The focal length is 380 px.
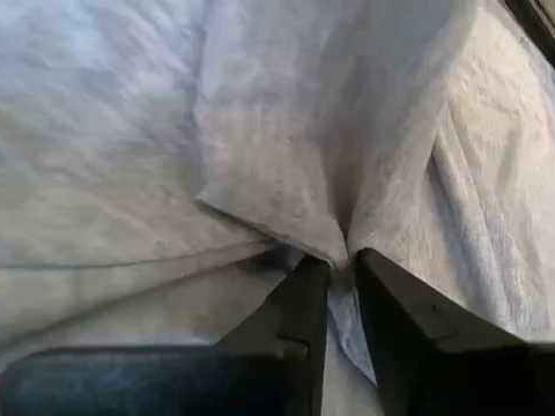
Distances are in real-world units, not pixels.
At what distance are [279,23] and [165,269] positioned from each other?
112mm

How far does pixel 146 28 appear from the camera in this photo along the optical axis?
0.391 ft

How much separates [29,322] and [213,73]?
92 millimetres

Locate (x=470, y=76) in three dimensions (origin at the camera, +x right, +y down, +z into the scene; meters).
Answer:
(0.140, -0.095, 0.264)

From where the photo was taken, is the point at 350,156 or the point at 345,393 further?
the point at 350,156

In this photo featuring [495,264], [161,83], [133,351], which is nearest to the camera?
[133,351]

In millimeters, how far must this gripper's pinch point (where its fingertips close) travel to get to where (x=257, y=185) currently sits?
38

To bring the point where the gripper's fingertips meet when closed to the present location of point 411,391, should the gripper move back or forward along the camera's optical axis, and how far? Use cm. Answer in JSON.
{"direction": "back", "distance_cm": 4.0}

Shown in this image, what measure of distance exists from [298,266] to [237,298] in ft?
0.094

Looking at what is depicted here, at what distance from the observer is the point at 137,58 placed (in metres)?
0.115

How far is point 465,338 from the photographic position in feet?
0.189

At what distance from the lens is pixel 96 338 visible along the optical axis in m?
0.088

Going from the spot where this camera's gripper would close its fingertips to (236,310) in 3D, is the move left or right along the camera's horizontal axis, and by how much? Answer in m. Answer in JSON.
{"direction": "left", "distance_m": 0.029}

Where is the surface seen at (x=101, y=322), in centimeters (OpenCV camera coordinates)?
(-4.1, 2.7, 8.9)

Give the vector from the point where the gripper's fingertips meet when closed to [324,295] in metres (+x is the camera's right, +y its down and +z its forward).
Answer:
(-0.007, 0.001, -0.023)

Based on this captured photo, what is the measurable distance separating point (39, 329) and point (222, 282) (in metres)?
0.044

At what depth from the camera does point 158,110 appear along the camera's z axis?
11.5 centimetres

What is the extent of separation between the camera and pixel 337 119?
159 millimetres

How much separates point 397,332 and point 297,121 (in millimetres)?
95

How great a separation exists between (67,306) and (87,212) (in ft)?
0.074

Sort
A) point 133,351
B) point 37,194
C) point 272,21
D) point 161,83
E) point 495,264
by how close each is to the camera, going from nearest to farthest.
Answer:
point 133,351, point 37,194, point 161,83, point 272,21, point 495,264

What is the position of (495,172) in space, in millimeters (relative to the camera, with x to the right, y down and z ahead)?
(145, -23, 240)

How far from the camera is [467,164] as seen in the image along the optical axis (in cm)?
21.7

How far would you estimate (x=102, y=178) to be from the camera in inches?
3.94

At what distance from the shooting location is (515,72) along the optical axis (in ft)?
1.135

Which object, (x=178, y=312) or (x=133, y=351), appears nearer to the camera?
(x=133, y=351)

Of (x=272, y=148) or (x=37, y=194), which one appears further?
(x=272, y=148)
